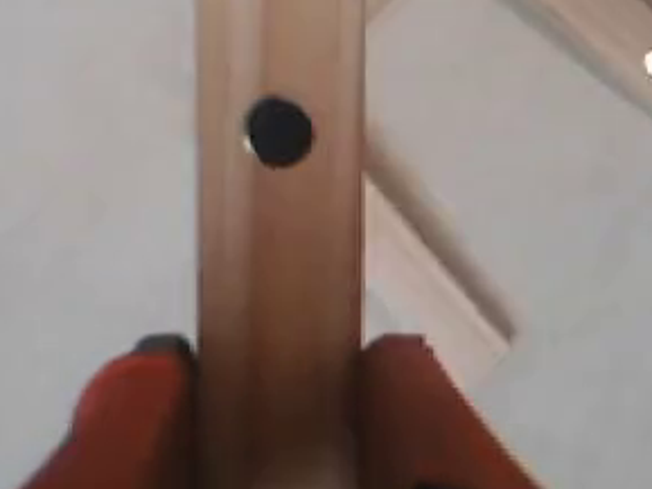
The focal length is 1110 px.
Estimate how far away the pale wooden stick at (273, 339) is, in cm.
11.1
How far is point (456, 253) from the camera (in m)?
0.278
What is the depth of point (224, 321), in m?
0.108
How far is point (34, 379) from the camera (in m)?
0.278
